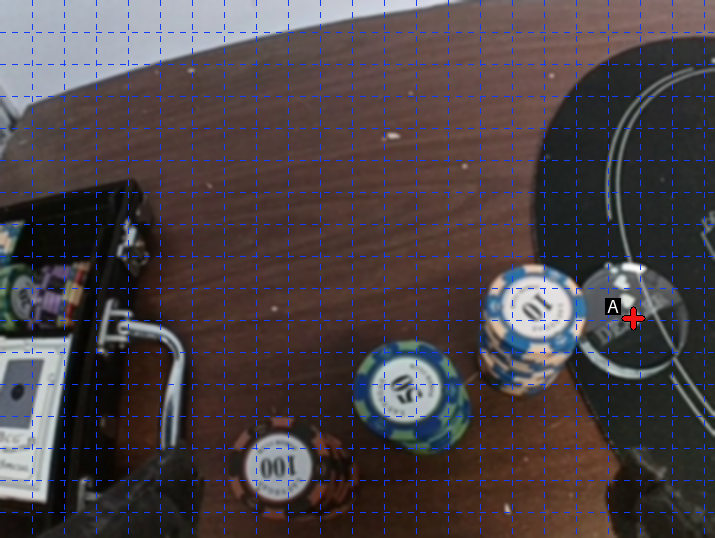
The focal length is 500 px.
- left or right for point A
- Right.
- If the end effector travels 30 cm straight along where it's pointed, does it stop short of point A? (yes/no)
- No.
